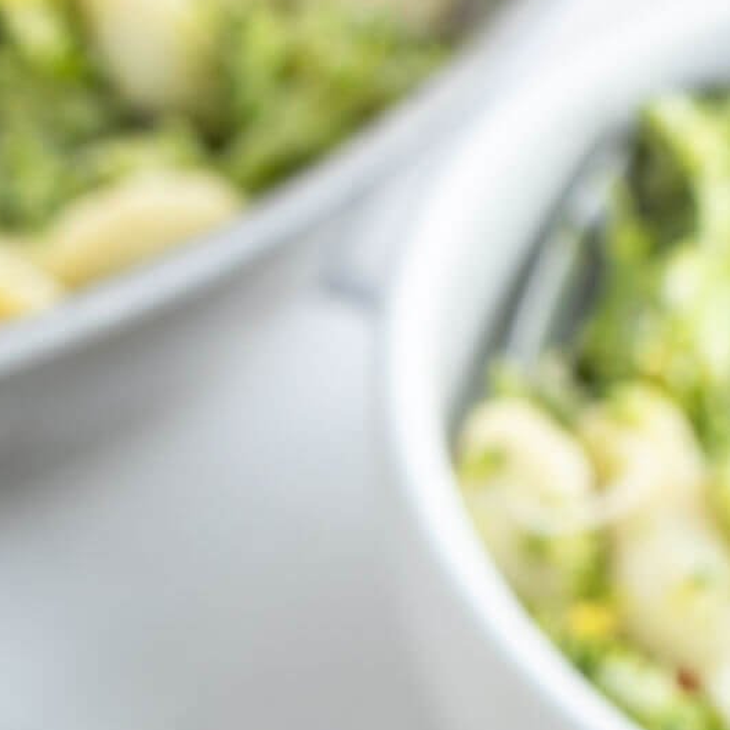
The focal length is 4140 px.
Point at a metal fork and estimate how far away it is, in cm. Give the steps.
Pixel: (565, 258)
Edges: (520, 362), (617, 131)
Apparent size = sqrt((617 - 520)^2 + (362 - 131)^2) = 251 px
Physical size ≈ 2.3 cm
Depth = focal length * physical size / apparent size = 4140 * 2.3 / 251 = 37.9 cm
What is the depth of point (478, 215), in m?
0.37
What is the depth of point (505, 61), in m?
0.39
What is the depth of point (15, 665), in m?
0.39
